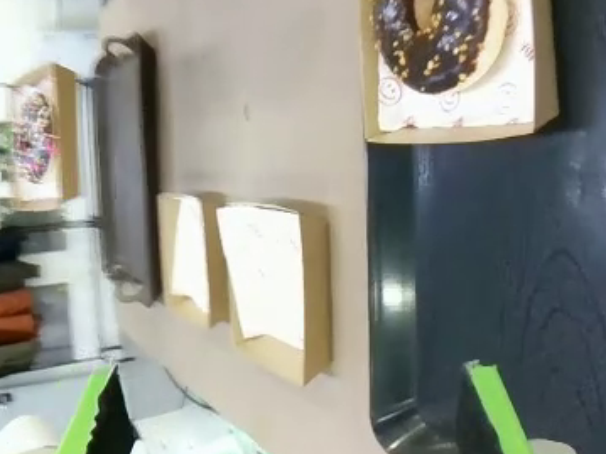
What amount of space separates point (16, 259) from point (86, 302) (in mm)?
605

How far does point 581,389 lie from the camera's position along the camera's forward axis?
0.293 meters

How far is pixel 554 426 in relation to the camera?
1.010 ft

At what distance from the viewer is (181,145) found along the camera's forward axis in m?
0.737

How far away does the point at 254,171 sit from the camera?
0.586 metres

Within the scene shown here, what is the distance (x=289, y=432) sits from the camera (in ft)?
1.890

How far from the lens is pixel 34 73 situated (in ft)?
1.893

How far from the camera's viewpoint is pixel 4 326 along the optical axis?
3.628 meters

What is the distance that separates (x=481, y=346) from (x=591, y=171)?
12.7cm

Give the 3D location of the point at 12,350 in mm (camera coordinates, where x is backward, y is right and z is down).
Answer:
(-3677, -1906, 824)

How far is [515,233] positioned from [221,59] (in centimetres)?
40.3

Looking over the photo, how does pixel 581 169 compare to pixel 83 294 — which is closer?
pixel 581 169

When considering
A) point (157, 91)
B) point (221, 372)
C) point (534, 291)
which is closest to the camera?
point (534, 291)

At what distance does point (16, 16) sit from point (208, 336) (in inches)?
149.56

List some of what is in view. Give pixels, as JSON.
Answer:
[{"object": "chocolate-brown ring donut", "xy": [432, 7]}]

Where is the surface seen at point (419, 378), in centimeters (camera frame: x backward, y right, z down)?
(-40.1, 7.9, 10.3)

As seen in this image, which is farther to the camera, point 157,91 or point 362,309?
point 157,91

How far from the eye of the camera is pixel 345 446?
49.5 centimetres
